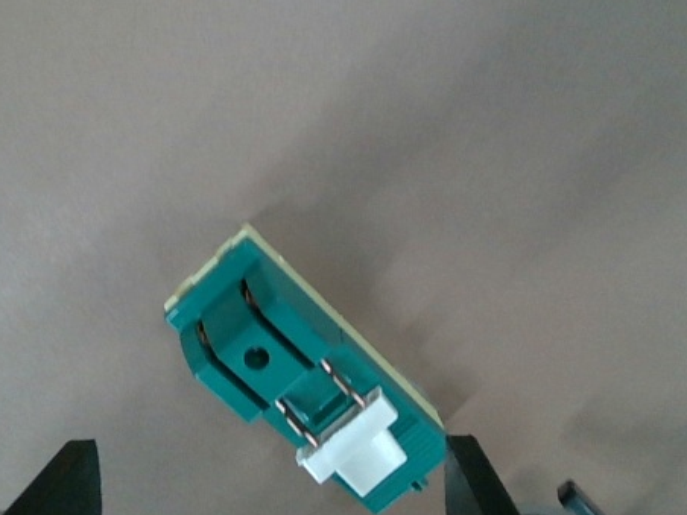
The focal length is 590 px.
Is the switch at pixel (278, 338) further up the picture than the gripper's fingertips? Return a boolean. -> True.
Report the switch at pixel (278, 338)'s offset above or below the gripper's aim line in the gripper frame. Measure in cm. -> Shift 2.1 centimetres up.
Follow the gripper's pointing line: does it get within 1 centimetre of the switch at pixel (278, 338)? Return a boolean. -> False
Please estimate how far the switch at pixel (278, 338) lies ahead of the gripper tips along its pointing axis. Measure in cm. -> It's 3.6 centimetres.
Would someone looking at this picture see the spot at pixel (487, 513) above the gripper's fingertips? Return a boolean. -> False.
